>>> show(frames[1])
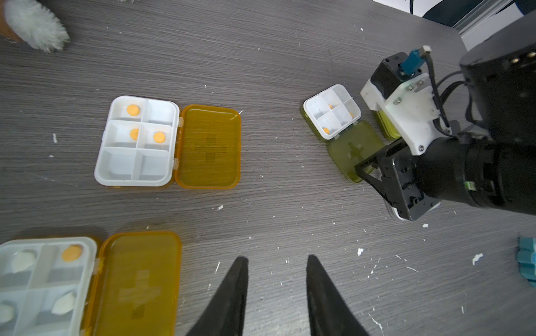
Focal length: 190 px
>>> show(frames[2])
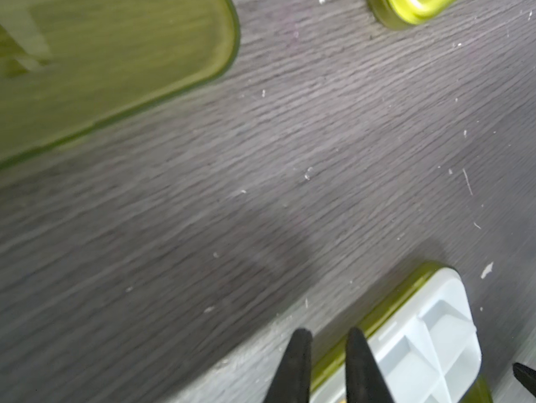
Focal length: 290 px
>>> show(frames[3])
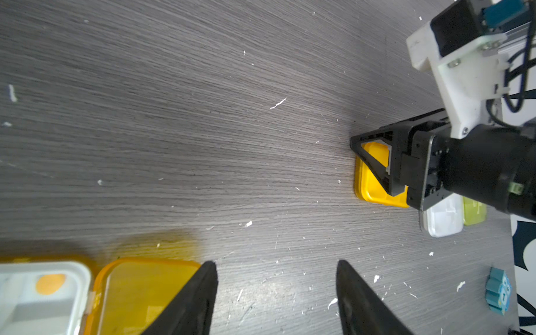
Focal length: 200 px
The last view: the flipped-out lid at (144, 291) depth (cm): 13.7
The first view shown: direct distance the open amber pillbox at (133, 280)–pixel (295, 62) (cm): 34.7
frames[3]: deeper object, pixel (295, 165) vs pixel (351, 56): pixel (351, 56)
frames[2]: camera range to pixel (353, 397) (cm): 6.8
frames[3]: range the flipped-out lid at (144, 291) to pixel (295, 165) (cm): 15.8
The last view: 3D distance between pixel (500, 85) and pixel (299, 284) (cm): 22.2
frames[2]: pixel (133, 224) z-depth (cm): 9.1
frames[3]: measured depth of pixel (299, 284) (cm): 20.4
